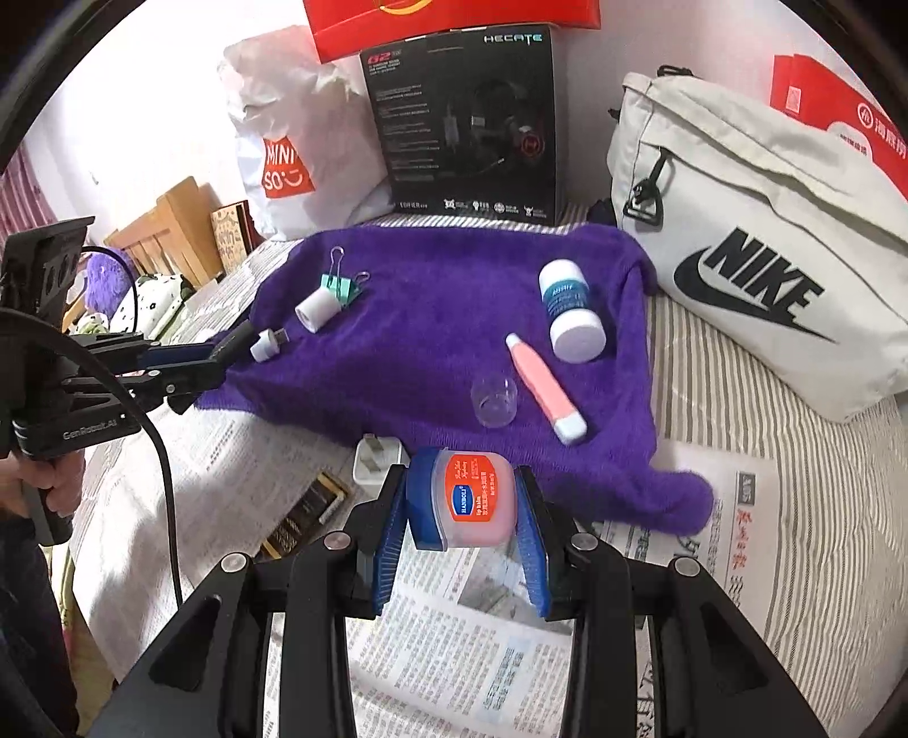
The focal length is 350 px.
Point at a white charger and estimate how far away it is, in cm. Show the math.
Position in the image: (376, 455)
Opposite edges: (354, 482), (398, 438)
Size in pixels = √((398 − 354)² + (482 − 438)²) = 62 px
Real size ≈ 3.4 cm
Distance = focal length × real size ÷ size in pixels = 350 × 3.4 ÷ 62 = 19.2 cm
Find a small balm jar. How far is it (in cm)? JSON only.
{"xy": [461, 495], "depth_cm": 10.4}
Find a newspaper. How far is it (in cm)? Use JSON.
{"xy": [736, 546], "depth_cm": 13.4}
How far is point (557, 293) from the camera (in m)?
0.228
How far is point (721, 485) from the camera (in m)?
0.158
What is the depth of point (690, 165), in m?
0.180
